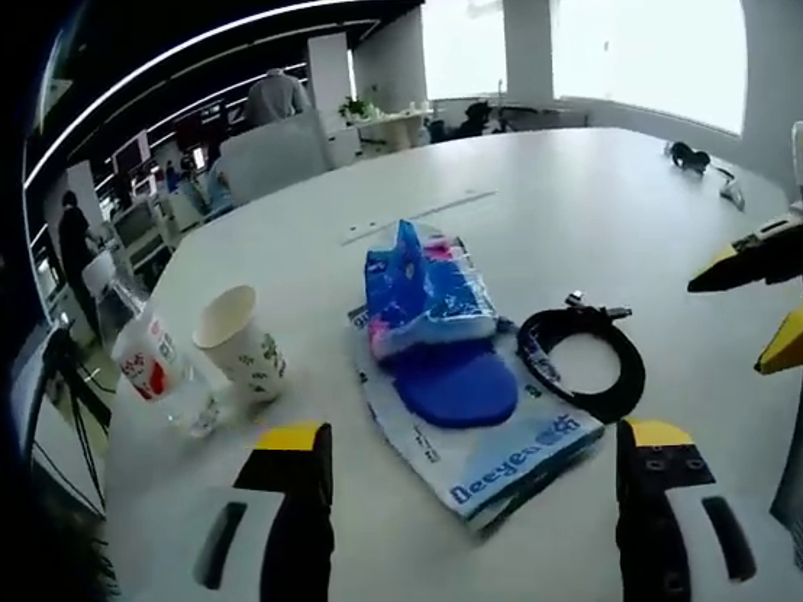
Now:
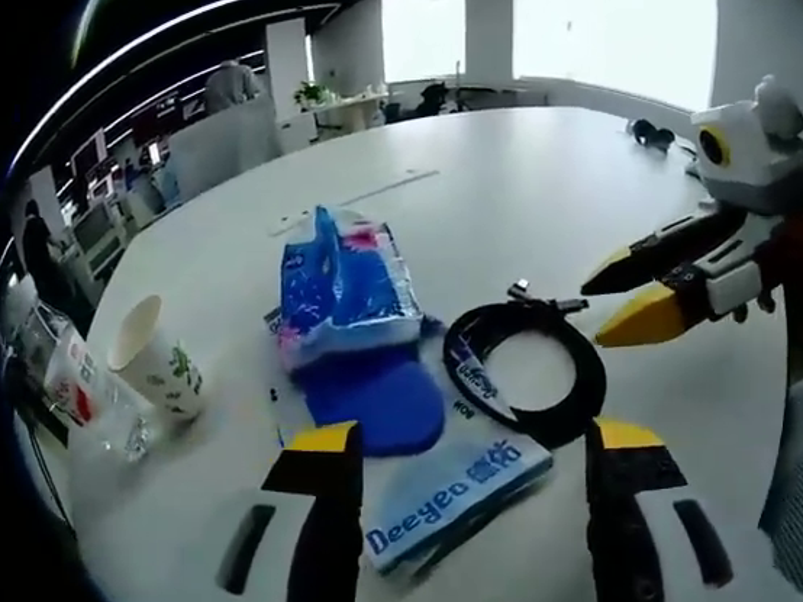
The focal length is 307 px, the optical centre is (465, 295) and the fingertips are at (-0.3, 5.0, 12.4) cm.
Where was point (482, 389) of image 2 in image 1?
[548, 375]
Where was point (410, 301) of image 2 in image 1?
[487, 303]
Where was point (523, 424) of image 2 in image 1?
[581, 403]
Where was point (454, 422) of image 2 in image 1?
[525, 401]
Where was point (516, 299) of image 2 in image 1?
[572, 306]
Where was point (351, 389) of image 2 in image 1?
[436, 373]
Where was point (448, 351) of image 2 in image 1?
[521, 345]
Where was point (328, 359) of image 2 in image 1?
[417, 347]
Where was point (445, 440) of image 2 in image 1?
[518, 414]
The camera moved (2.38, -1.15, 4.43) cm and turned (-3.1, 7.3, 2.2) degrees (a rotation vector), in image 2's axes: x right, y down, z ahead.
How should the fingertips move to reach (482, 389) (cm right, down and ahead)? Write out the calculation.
In image 1: (548, 375)
Lens distortion: small
With the camera's turn undone = (548, 375) rotated by (3.1, -7.3, -2.2) degrees = (509, 353)
Disparity in y = 353 - 389 = -36 px
Pixels from centre = 353 - 295 = 58 px
Depth = (focal length × move down - pixels from centre × move ahead) / disparity = (307 × (-1.15) - 58 × 4.43) / (-36) = (-353.05 - 256.94) / (-36) = -609.99 / (-36) = 16.9 cm
Right of the camera = (x - centre x) × depth / focal length = (482 - 465) × 16.9 / 307 = 0.9 cm
Down from the camera = (y - centre y) × depth / focal length = (389 - 295) × 16.9 / 307 = 5.2 cm
Offset = (right, down, depth) - fingertips = (0.9, 5.2, 16.9) - (-0.3, 5.0, 12.4) = (1.2, 0.2, 4.5) cm
Would closing now pinch that exact spot? no
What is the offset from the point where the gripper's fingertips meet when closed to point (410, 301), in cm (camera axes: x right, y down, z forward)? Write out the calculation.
In image 1: (487, 303)
Lens distortion: small
With the camera's turn undone = (487, 303) rotated by (3.1, -7.3, -2.2) degrees = (448, 286)
Disparity in x = 448 - 410 = 38 px
Pixels from centre = 448 - 465 = -17 px
Depth = (focal length × move right - pixels from centre × move ahead) / disparity = (307 × 2.38 - (-17) × 4.43) / 38 = (730.66 - (-75.31)) / 38 = 805.97 / 38 = 21.2 cm
Right of the camera = (x - centre x) × depth / focal length = (410 - 465) × 21.2 / 307 = -3.8 cm
Down from the camera = (y - centre y) × depth / focal length = (301 - 295) × 21.2 / 307 = 0.4 cm
Offset = (right, down, depth) - fingertips = (-3.8, 0.4, 21.2) - (-0.3, 5.0, 12.4) = (-3.5, -4.6, 8.8) cm
Would closing now pinch that exact spot? no
